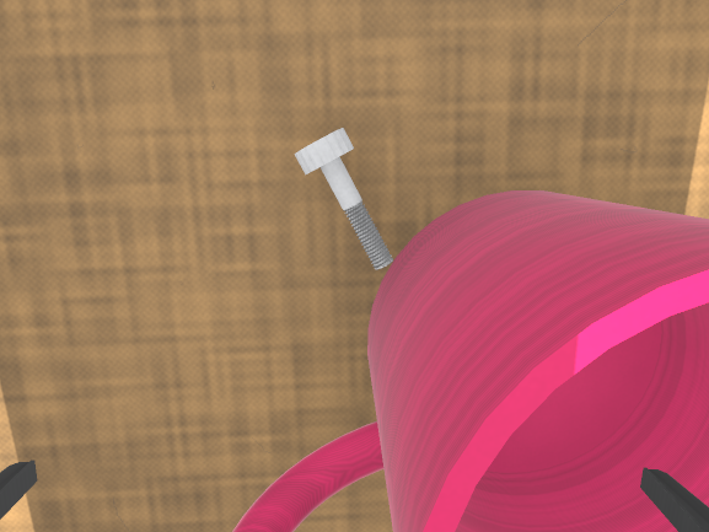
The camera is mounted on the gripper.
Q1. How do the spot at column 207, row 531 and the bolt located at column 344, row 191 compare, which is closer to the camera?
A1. The bolt located at column 344, row 191.

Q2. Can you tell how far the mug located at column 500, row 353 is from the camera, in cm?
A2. 5.4 centimetres.

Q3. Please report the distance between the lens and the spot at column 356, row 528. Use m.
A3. 0.141 metres.

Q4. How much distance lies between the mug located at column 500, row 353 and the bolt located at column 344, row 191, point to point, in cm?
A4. 6.7 centimetres.

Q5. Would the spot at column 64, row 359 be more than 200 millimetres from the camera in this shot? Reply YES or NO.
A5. NO.

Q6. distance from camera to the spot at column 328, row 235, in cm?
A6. 12.4 centimetres.

